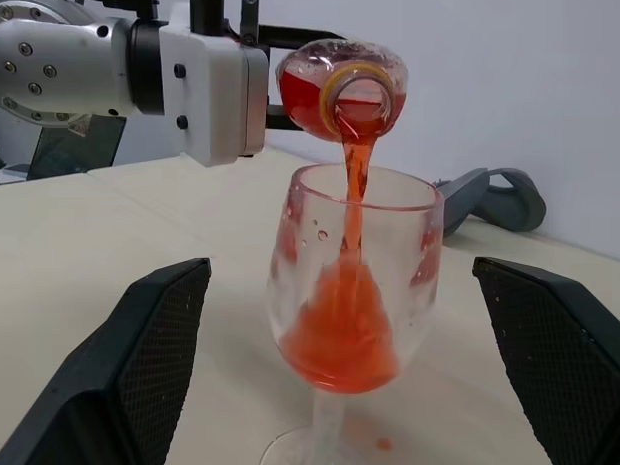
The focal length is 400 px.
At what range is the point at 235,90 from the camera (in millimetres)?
149

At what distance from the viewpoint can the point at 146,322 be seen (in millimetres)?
66

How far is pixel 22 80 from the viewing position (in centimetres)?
17.9

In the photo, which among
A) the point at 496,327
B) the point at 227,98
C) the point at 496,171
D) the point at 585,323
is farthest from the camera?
the point at 496,171

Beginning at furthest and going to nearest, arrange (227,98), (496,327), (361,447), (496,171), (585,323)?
(496,171) > (361,447) > (227,98) > (496,327) > (585,323)

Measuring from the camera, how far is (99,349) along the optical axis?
0.061m

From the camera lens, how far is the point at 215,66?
14.2 cm

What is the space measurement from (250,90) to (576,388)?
0.144 meters

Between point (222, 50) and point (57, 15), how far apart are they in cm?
9.6

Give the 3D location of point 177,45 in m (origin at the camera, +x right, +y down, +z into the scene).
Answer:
(-0.052, -0.073, 0.152)

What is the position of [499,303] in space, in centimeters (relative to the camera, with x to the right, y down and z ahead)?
(4.4, 1.7, 9.3)

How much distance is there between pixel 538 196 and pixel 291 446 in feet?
1.547

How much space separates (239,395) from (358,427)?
80 millimetres

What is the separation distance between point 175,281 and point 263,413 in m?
0.204

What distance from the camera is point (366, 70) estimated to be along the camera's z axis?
0.151m

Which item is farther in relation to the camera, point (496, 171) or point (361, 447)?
point (496, 171)

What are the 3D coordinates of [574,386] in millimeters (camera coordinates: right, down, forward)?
(45, 26, 67)

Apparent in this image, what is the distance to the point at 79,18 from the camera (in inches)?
7.11

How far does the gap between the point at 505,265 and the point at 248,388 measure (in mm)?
219

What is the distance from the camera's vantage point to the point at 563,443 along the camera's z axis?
70 mm

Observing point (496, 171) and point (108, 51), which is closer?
point (108, 51)

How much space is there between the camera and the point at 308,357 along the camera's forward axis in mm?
159

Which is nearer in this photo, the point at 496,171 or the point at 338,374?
the point at 338,374
